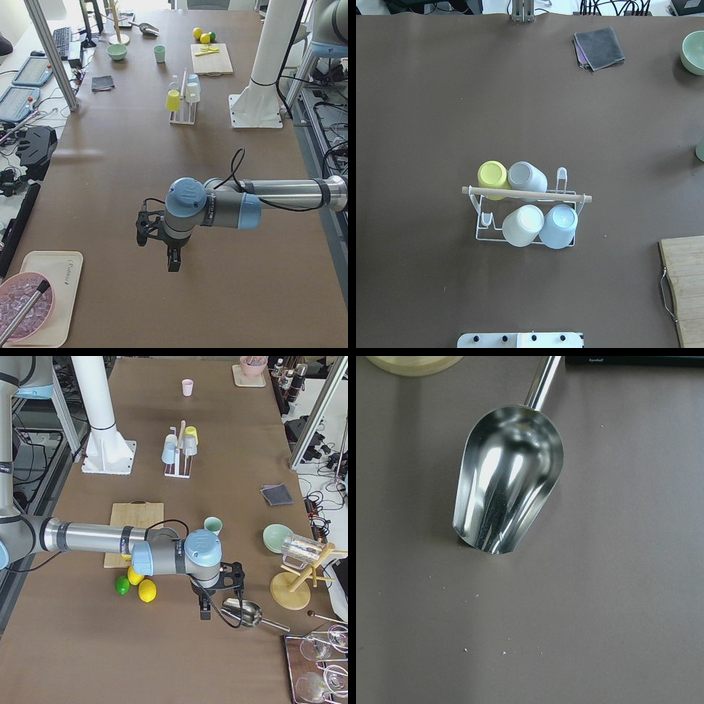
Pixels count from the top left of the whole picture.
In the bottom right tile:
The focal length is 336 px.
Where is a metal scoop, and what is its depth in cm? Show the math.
Pixel: (506, 485)
Endpoints: (465, 442), (563, 461)
Size in the image = sqrt((563 - 465)^2 + (461 - 442)^2) = 100 px
Real size: about 9.6 cm
Depth = focal length * real size / size in the image = 336 * 9.6 / 100 = 32.3 cm
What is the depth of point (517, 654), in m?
0.34
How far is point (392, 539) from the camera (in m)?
0.36
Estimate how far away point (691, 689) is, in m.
0.34
